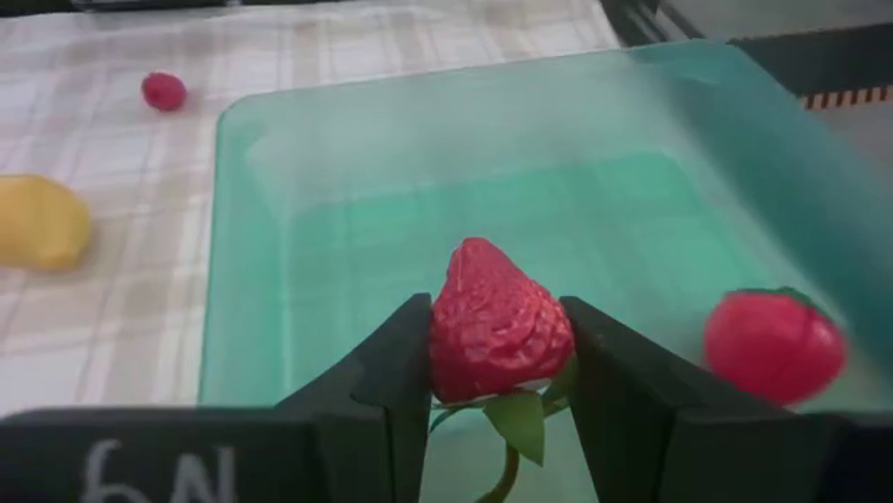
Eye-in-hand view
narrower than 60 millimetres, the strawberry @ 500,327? Yes.
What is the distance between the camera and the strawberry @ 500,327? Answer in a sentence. The strawberry @ 500,327 is at a depth of 8.6 centimetres.
